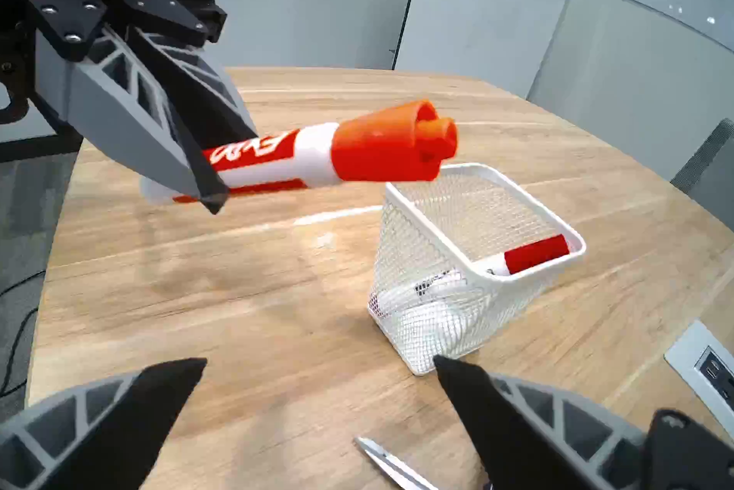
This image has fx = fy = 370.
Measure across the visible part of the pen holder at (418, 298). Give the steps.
Actual size: about 13.3 cm
Edges: (372, 316), (523, 190)
Size in the image = sqrt((523 - 372)^2 + (316 - 190)^2) = 197 px
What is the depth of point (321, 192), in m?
0.405
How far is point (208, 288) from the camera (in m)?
0.282
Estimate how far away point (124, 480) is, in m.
0.074
